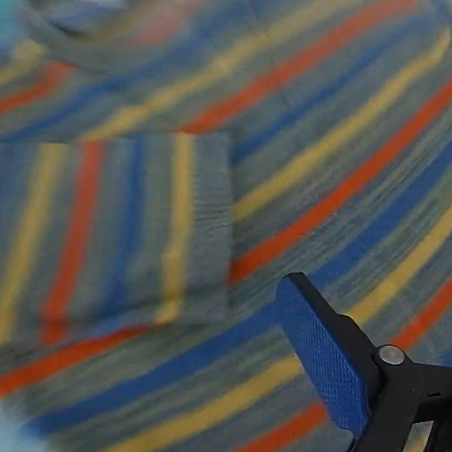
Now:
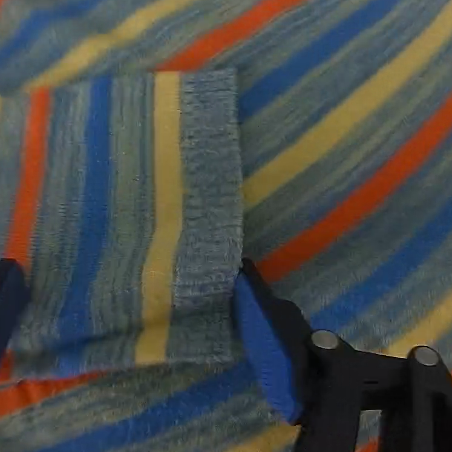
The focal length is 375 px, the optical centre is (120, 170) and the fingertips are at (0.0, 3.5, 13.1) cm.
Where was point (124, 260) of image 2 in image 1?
[150, 255]
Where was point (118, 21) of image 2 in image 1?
[148, 95]
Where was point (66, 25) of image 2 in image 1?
[110, 96]
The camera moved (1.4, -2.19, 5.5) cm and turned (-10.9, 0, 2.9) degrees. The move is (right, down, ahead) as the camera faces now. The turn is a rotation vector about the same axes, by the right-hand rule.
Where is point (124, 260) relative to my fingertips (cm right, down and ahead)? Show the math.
Same point in image 1: (150, 255)
Lens distortion: small
Corrected for the turn = (150, 255) rotated by (10.9, 0, -2.9) degrees = (152, 181)
Shift in y = 181 − 260 = -79 px
Pixels from centre = 181 − 170 = 11 px
Depth = (focal length × move down − pixels from centre × move ahead) ÷ shift = (375 × (-2.19) − 11 × 5.5) ÷ (-79) = (-821.25 − 60.5) ÷ (-79) = -881.75 ÷ (-79) = 11.2 cm
Right of the camera = (x − centre x) × depth ÷ focal length = (124 − 120) × 11.2 ÷ 375 = 0.1 cm
Down from the camera = (y − centre y) × depth ÷ focal length = (260 − 170) × 11.2 ÷ 375 = 2.7 cm
Offset = (right, down, depth) − fingertips = (0.1, 2.7, 11.2) − (0.0, 3.5, 13.1) = (0.1, -0.8, -1.9) cm
Is that point where the fingertips would close? maybe
